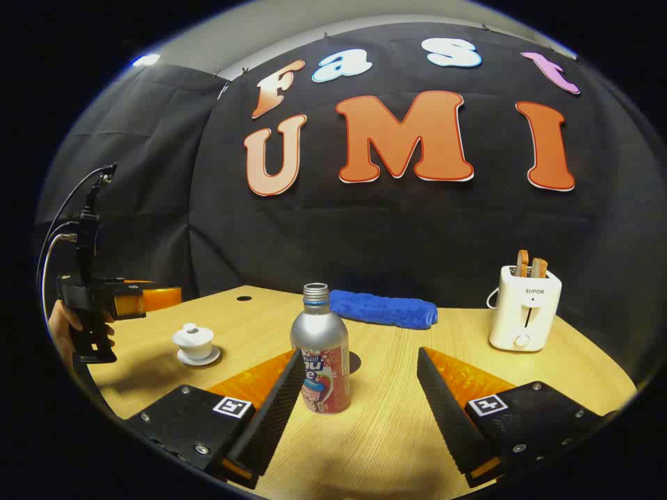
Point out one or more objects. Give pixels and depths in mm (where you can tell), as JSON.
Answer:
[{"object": "pale wood-grain table", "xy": [398, 430]}, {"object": "glossy white ceramic teacup", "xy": [194, 340]}, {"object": "smooth white plastic toaster", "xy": [524, 309], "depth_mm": 227}, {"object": "nappy blue cloth towel", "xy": [383, 309]}]

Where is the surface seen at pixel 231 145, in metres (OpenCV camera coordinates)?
(-0.393, -0.447, 0.598)

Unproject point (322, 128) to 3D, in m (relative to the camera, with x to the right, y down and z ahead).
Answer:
(-0.045, -0.396, 0.495)

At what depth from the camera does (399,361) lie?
28.9 centimetres

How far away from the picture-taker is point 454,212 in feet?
1.420

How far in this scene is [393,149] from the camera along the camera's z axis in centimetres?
44.5

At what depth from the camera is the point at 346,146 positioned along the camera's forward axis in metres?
0.492

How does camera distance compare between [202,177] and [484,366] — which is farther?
[202,177]

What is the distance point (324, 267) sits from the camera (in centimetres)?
61.5

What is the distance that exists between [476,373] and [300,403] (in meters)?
0.241

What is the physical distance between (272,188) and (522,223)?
0.713m

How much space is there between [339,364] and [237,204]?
2.133ft

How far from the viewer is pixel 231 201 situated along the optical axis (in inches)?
25.22

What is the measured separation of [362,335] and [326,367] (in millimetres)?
232

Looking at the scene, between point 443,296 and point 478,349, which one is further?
point 443,296

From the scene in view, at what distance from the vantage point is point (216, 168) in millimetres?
604

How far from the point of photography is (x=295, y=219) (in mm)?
610

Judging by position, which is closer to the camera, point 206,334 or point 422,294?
point 206,334
